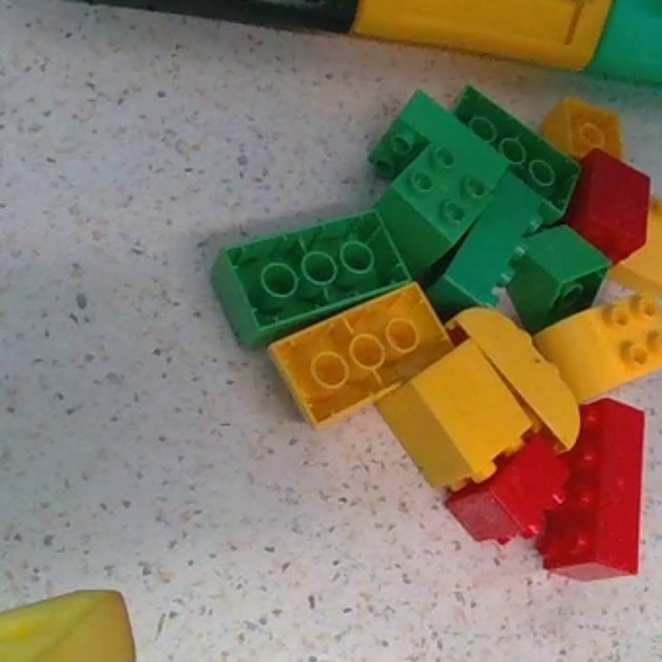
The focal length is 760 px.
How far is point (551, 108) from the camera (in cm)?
37.9
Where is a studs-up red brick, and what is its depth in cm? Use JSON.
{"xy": [590, 541], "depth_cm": 26.8}
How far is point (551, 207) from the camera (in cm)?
32.1
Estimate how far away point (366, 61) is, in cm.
33.9
